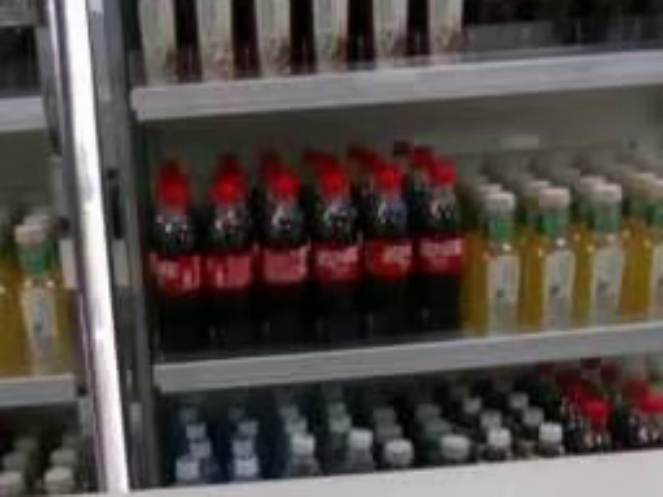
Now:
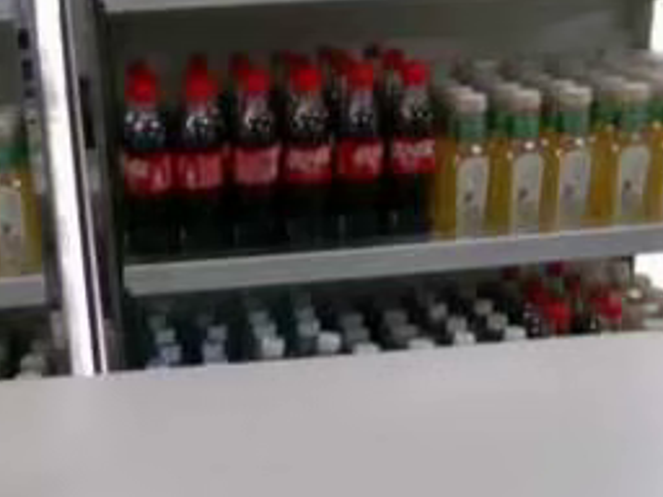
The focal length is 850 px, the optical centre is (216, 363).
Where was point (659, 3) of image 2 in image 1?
out of view
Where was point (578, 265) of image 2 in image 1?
[616, 359]
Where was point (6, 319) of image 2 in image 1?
[38, 413]
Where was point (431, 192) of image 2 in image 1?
[461, 290]
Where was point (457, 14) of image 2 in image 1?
[485, 110]
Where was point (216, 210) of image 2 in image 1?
[245, 309]
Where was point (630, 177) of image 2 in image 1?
out of view
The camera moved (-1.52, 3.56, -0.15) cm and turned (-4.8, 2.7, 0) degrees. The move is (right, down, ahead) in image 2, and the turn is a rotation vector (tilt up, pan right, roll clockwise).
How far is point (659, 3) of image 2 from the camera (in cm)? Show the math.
In image 1: out of view, so can't triangulate
Depth ≈ 142.8 cm
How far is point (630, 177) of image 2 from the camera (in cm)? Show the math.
In image 1: out of view, so can't triangulate
Depth ≈ 116.5 cm
